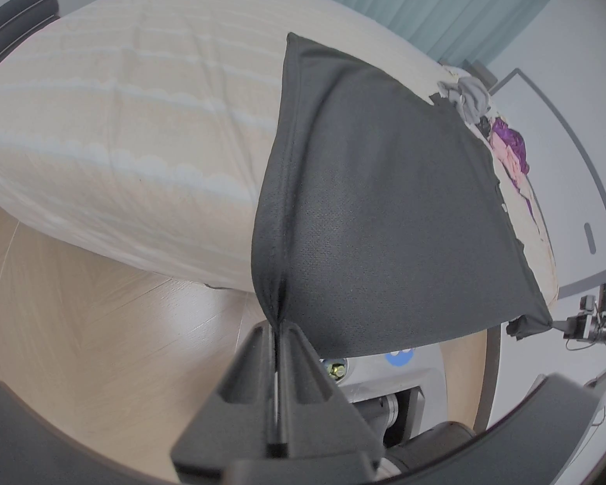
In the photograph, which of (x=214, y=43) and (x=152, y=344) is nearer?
(x=214, y=43)

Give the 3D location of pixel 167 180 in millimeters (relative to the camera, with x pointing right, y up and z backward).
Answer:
(-99, 45, -125)

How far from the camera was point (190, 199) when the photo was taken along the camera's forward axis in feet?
0.442

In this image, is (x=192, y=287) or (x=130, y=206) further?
(x=192, y=287)

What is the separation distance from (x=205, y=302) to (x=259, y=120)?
1.522 ft

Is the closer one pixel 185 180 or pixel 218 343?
pixel 185 180

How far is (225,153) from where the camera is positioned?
141mm

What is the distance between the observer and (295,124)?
0.534 feet

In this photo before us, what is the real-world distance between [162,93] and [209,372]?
568 millimetres

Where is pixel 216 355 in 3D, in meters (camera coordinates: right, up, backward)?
(-0.210, -0.290, -0.450)

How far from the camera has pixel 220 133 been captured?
0.468 ft

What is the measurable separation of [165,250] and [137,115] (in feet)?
0.459

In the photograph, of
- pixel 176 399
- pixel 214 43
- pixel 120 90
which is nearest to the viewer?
pixel 120 90

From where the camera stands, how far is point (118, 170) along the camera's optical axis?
0.359 feet

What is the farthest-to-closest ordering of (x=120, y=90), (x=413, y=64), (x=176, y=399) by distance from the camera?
(x=413, y=64)
(x=176, y=399)
(x=120, y=90)

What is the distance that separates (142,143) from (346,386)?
411 mm

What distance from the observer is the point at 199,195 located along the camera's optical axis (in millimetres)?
135

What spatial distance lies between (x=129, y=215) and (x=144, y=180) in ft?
0.144

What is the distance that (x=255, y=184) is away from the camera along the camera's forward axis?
14.6 cm

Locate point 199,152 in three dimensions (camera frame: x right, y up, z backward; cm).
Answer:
(-7.9, 6.9, -13.3)

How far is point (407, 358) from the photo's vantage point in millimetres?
348

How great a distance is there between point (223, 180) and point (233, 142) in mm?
36

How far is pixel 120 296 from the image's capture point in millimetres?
382
